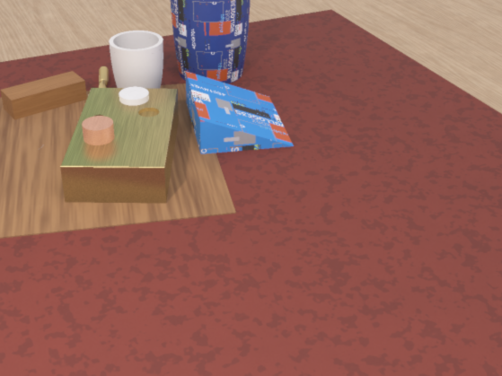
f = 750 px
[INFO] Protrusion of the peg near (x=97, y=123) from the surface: 0.015m
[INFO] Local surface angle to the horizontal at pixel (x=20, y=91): 0 degrees
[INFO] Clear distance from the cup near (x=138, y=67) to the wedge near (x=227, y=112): 0.026m
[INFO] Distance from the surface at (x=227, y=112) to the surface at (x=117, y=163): 0.155m
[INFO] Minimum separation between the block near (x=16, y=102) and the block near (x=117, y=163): 0.048m
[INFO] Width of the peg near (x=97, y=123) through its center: 0.028m
